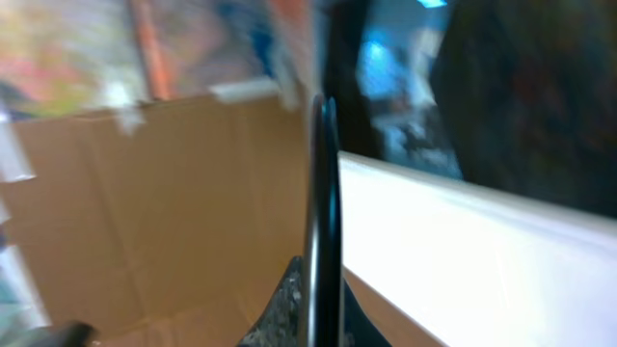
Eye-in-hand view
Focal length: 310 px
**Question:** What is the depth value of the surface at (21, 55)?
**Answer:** 0.734 m

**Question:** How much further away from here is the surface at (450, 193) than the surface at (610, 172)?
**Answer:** 0.190 m

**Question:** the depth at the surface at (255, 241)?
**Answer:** 1.045 m

